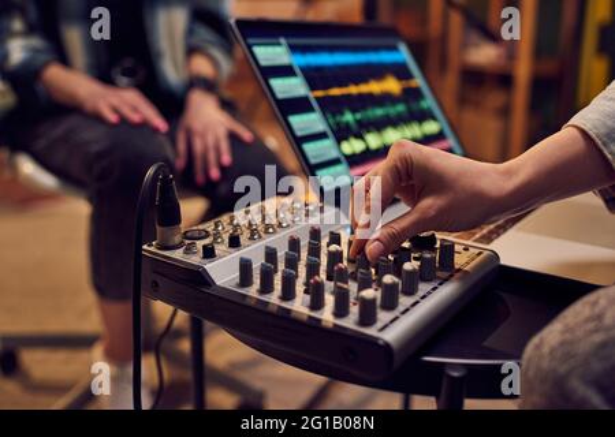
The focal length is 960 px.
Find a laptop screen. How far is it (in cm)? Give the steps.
Location: (343, 92)
Edges: (234, 26), (461, 152)
Span in the image = √((461 - 234)² + (152 - 26)²) = 260 px
Physical span ≈ 24.2 cm
Depth = focal length × physical span / span in the image = 960 × 24.2 / 260 = 89.4 cm
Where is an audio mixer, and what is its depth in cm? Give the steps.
Location: (315, 286)
Edges: (145, 264), (476, 294)
Span in the image = √((476 - 145)² + (294 - 264)²) = 332 px
Physical span ≈ 23.2 cm
Depth = focal length × physical span / span in the image = 960 × 23.2 / 332 = 67.1 cm
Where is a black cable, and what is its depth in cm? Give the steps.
Location: (135, 275)
Edges: (135, 409), (152, 165)
Span in the image = √((152 - 135)² + (409 - 165)²) = 245 px
Physical span ≈ 18.5 cm
Depth = focal length × physical span / span in the image = 960 × 18.5 / 245 = 72.5 cm
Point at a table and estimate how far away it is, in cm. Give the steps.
Location: (443, 353)
Edges: (193, 365), (595, 287)
Span in the image = √((595 - 193)² + (365 - 287)²) = 409 px
Physical span ≈ 28.2 cm
Depth = focal length × physical span / span in the image = 960 × 28.2 / 409 = 66.2 cm
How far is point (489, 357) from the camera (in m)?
0.642
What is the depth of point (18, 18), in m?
1.166
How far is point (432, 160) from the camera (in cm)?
68.7
